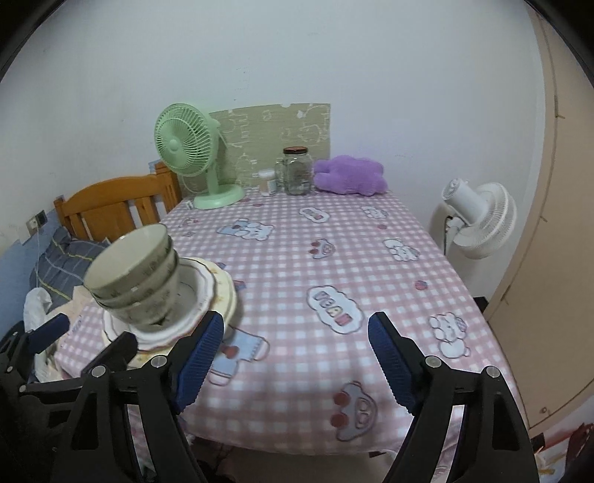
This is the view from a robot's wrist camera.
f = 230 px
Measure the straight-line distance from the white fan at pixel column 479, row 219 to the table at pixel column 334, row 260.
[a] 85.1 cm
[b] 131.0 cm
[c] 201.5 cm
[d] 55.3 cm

d

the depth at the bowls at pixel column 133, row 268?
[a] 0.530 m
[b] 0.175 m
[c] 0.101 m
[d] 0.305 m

b

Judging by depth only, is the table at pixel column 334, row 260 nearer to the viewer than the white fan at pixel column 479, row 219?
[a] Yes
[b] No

a

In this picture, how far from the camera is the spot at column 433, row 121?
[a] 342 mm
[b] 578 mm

b

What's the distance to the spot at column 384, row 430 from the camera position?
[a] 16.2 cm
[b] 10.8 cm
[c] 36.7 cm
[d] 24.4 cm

a

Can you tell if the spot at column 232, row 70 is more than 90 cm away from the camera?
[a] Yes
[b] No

b

